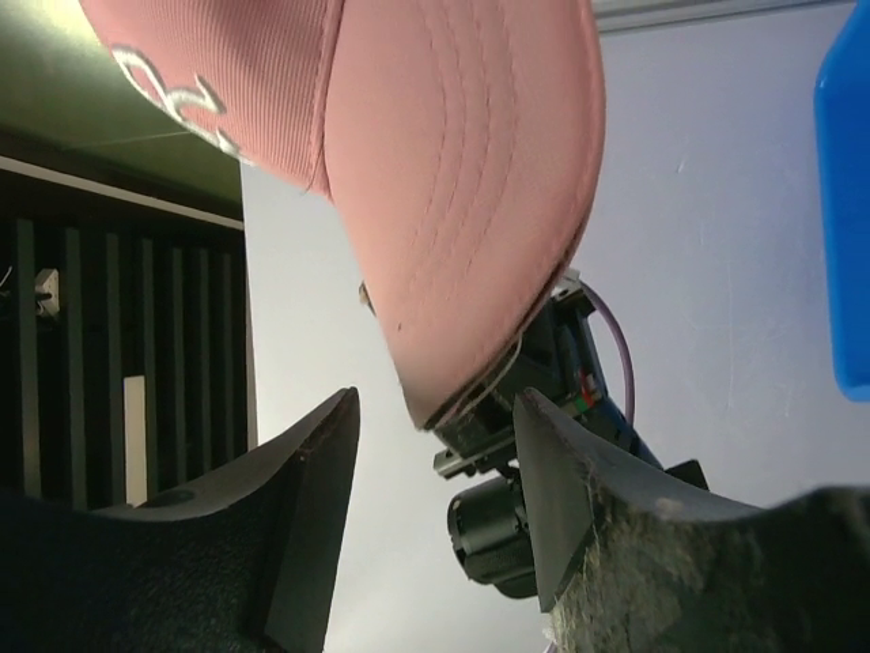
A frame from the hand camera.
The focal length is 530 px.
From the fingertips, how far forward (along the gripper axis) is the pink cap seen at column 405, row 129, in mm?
around 13 mm
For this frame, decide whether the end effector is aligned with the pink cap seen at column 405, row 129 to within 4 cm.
no
